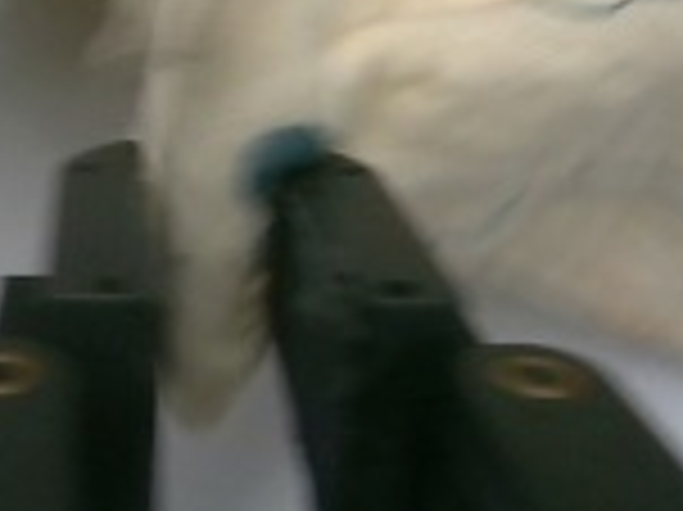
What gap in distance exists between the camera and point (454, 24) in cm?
13.6

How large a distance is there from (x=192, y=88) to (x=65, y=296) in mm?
36

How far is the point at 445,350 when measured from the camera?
0.277 ft

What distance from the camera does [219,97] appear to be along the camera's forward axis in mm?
108

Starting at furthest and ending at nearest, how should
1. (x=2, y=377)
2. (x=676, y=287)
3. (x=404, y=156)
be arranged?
(x=676, y=287)
(x=404, y=156)
(x=2, y=377)

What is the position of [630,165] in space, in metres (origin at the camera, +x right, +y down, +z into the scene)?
(0.039, -0.013, 0.147)

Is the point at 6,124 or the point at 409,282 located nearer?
the point at 409,282

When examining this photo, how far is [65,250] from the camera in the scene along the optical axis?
8.9 cm

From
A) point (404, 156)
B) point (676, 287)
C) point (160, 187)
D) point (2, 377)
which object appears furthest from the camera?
point (676, 287)

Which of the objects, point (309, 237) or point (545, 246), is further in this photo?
point (545, 246)

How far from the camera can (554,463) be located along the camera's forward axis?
7.1 centimetres

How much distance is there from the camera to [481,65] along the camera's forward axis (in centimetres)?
13.5

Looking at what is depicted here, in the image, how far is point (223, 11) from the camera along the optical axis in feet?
0.37

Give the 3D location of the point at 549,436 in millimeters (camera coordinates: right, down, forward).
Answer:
(14, 13, 74)

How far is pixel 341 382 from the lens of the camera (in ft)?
0.28

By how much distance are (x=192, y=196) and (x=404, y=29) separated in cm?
4.5

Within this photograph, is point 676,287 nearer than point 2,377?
No

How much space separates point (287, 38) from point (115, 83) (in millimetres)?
66

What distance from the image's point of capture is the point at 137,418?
84mm

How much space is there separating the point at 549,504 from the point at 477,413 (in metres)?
0.01

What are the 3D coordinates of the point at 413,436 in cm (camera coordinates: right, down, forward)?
(0.6, 1.5, 8.5)

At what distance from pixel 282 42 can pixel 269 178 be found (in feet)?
0.06
